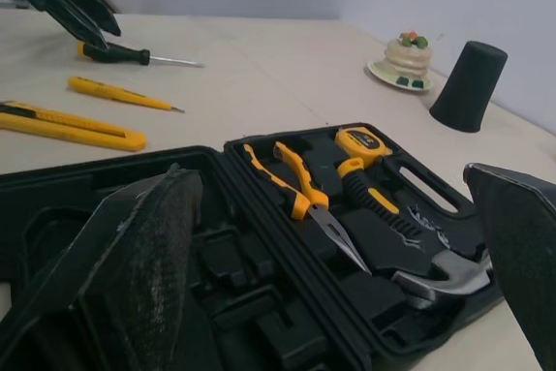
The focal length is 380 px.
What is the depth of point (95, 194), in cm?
26.6
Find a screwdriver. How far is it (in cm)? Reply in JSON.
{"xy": [117, 53], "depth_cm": 47.7}
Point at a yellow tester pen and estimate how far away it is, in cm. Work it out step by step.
Location: (80, 84)
Opposite edges: (68, 81), (181, 112)
Size in the image = √((181 - 68)² + (112 - 81)²) = 117 px
True size ≈ 12.2 cm
Distance from the camera = focal length · true size / size in the image = 380 · 12.2 / 117 = 39.6 cm
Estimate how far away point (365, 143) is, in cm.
39.3
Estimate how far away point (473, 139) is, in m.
0.54
